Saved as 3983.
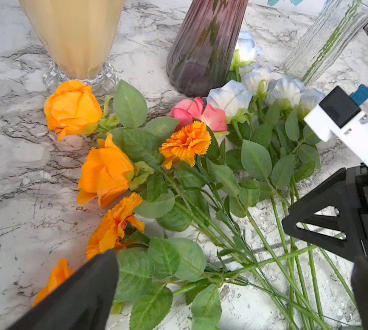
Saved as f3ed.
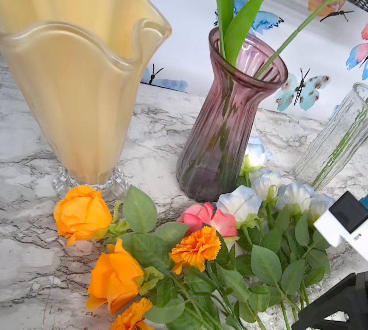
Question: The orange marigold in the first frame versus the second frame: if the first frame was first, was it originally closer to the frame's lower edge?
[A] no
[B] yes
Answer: A

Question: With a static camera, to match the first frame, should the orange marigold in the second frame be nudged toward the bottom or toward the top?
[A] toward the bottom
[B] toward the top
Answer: B

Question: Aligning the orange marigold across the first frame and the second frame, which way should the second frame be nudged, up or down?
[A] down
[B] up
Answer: B

